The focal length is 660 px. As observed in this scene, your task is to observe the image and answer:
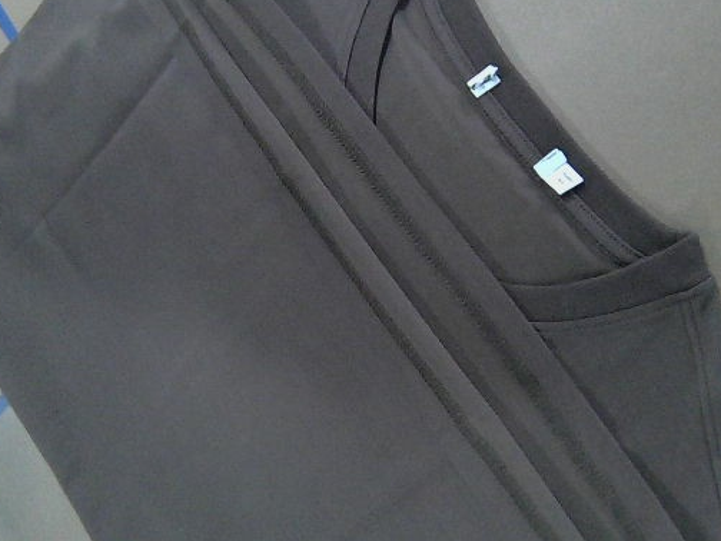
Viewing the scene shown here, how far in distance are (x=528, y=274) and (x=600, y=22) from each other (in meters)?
0.111

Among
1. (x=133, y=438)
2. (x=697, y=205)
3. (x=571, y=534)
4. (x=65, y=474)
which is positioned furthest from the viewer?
(x=65, y=474)

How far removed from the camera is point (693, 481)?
272 millimetres

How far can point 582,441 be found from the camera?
290 millimetres

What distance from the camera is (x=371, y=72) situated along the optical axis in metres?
0.320

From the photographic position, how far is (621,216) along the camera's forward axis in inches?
10.94

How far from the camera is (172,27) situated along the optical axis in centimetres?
37.4

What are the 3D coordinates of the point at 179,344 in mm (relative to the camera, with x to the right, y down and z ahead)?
(-105, 43, 385)

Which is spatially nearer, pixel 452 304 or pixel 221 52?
pixel 452 304

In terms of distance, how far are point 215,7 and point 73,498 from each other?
31.8 centimetres

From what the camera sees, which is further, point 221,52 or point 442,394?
point 221,52

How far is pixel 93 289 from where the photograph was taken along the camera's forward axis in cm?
41.3

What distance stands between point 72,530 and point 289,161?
287mm

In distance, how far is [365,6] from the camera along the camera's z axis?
12.49 inches

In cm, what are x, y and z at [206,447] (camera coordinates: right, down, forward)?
(-8.8, 10.1, 38.1)

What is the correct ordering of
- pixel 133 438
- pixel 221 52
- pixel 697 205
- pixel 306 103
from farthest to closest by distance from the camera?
pixel 133 438 → pixel 221 52 → pixel 306 103 → pixel 697 205

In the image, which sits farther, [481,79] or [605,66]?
[481,79]

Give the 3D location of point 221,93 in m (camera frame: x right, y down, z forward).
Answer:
(-0.076, -0.097, 0.362)

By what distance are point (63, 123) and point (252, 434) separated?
0.749 ft

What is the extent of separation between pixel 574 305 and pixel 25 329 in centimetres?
35.2

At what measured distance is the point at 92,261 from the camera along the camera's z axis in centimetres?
41.2

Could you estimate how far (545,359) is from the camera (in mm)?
295

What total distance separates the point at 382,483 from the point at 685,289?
0.170 meters
